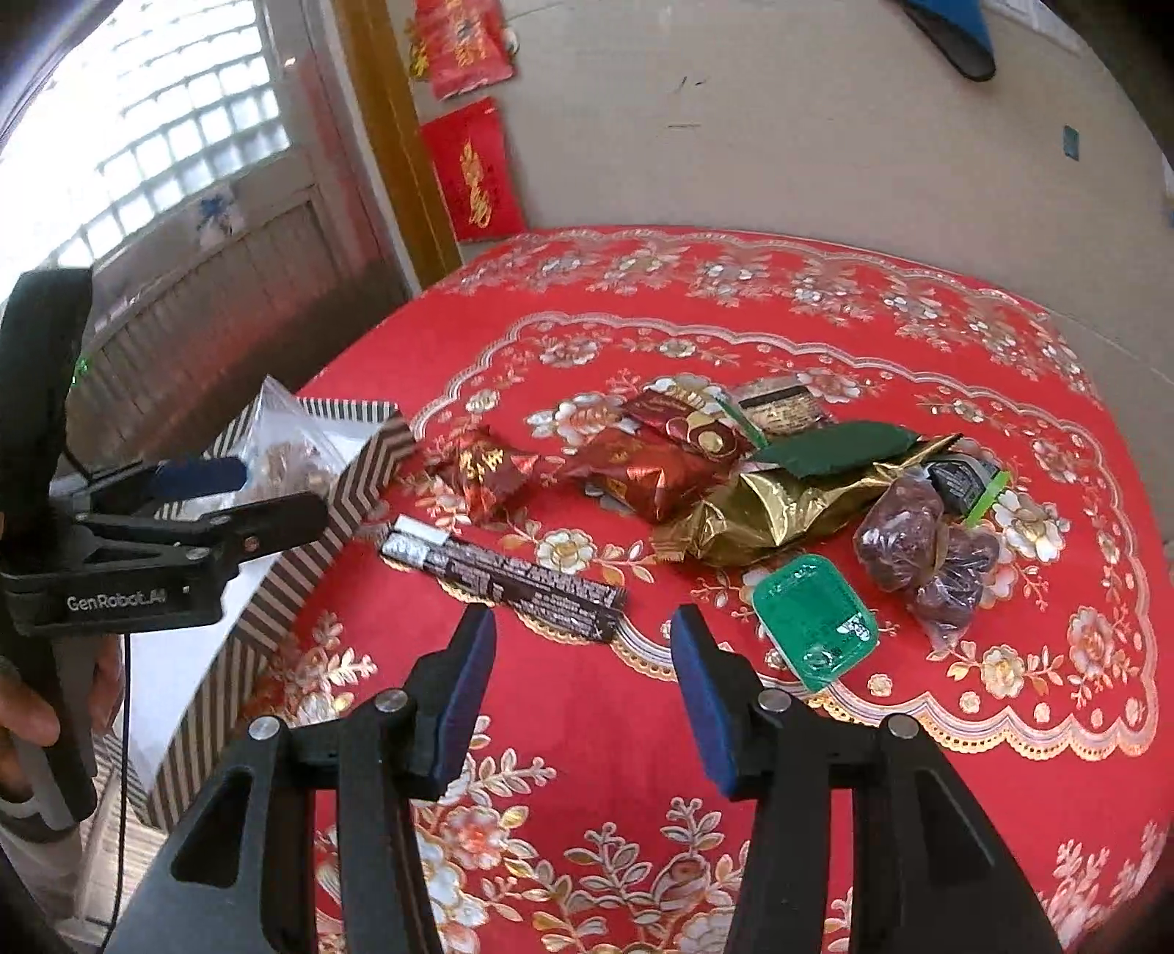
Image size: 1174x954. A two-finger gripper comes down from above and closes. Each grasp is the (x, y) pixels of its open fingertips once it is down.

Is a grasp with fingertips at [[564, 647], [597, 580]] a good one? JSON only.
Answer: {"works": false, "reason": "slips"}

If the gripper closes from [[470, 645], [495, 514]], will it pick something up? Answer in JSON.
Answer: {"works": false, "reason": "blocked"}

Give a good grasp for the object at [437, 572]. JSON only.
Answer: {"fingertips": [[457, 607], [500, 539]]}

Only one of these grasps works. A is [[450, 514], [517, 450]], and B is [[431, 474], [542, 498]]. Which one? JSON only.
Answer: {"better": "A", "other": "slips"}

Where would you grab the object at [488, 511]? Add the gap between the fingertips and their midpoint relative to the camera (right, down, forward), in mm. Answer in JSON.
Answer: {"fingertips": [[437, 536], [521, 440]], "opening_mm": 80, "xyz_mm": [-58, -6, 257]}

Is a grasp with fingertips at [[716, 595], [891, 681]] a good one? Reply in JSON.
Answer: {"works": true}

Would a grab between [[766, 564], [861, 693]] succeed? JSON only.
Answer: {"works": true}

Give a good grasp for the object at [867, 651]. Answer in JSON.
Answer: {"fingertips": [[758, 575], [863, 685]]}

